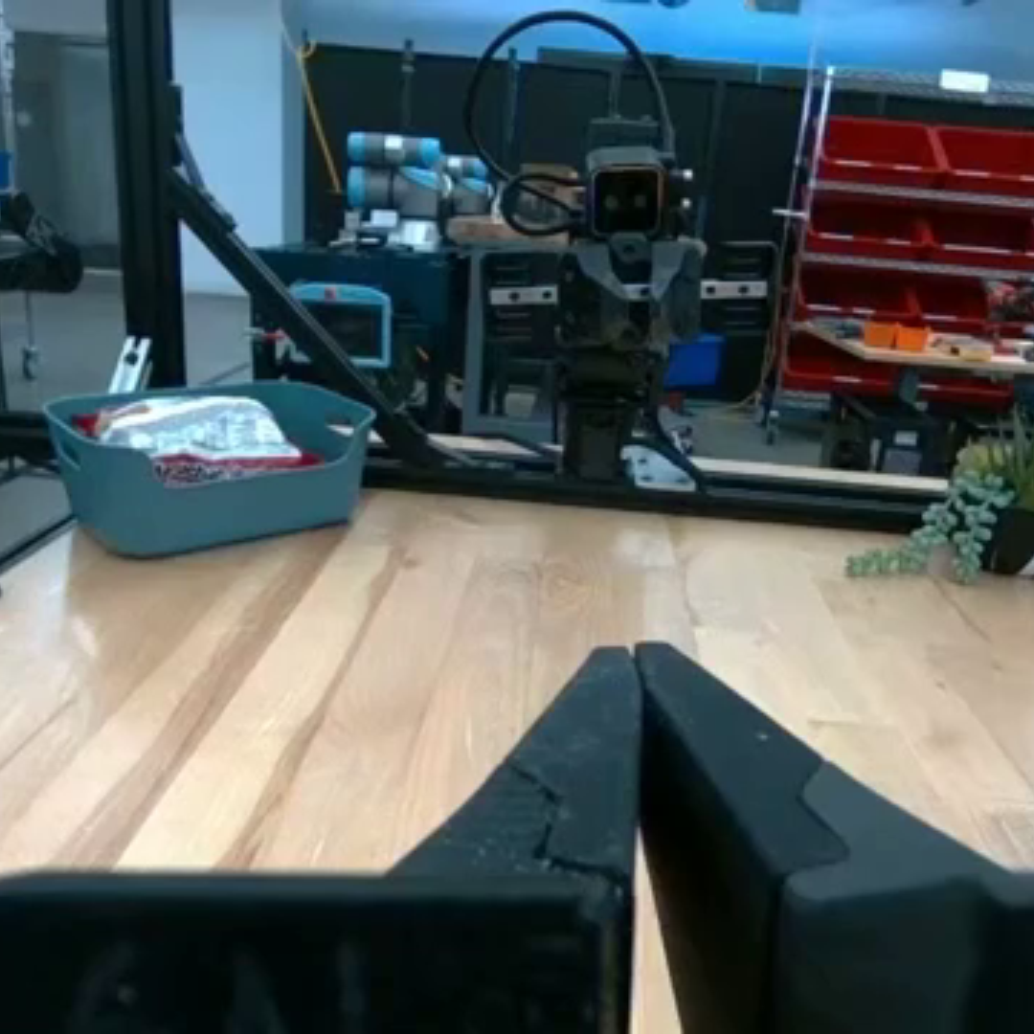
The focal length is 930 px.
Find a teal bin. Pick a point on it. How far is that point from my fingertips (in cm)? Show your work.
Where the fingertips would meet: pixel (626, 683), depth ≈ 10.9 cm
Teal bin: pixel (202, 492), depth ≈ 58.8 cm
Forward = object depth - fingertip depth = 58.8 - 10.9 = 47.9 cm
Right of the fingertips ≈ -22.2 cm
Down from the fingertips ≈ -3.9 cm
Total distance = √(forward² + right² + down²) = √(47.9² + (-22.2)² + (-3.9)²) = 52.9 cm
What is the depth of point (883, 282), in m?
3.654
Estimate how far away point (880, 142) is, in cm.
356.6
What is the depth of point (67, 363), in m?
4.288
